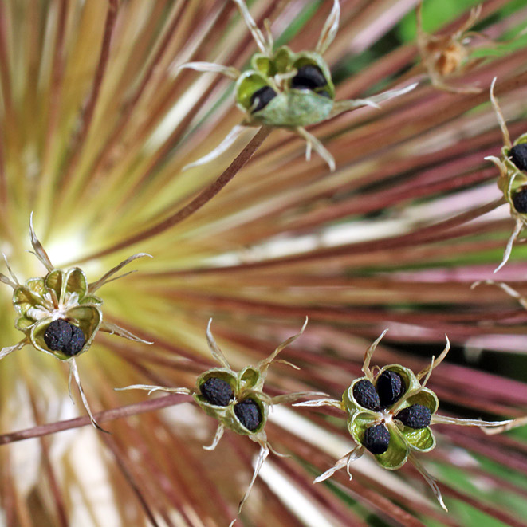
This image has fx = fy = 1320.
- please estimate depth for the star-shaped seed capsule at 286,86
1: 18.3 inches
2: 37.7 inches
3: 4.3 inches
4: 8.9 inches
- 3
